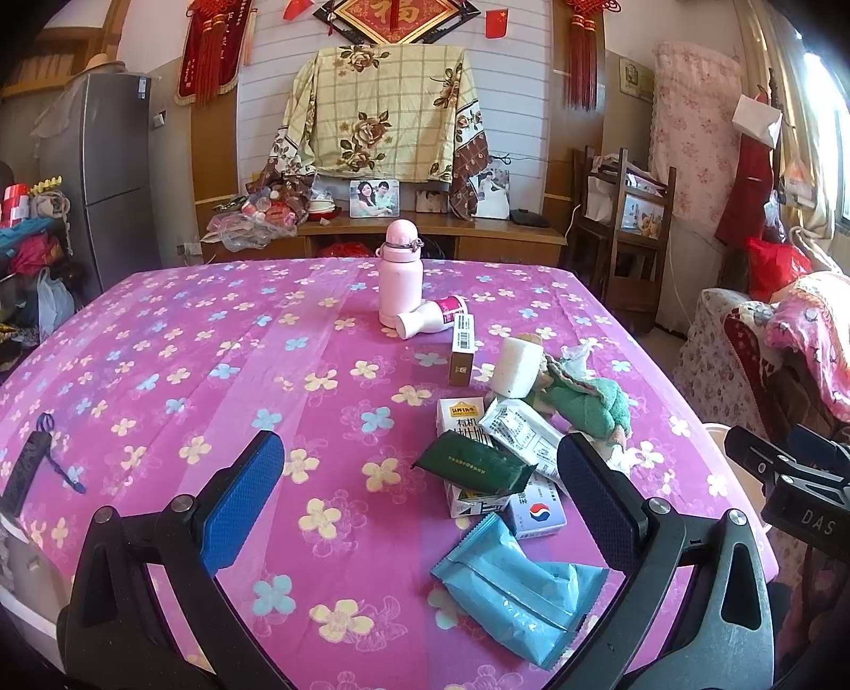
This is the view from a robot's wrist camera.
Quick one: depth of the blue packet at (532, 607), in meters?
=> 0.161
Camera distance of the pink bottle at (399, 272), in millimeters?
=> 468
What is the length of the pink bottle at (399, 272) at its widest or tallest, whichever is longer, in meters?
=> 0.143
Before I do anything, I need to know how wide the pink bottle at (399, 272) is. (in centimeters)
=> 6.5
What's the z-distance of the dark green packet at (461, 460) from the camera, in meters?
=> 0.233
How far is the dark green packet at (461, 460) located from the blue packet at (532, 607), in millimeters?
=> 126
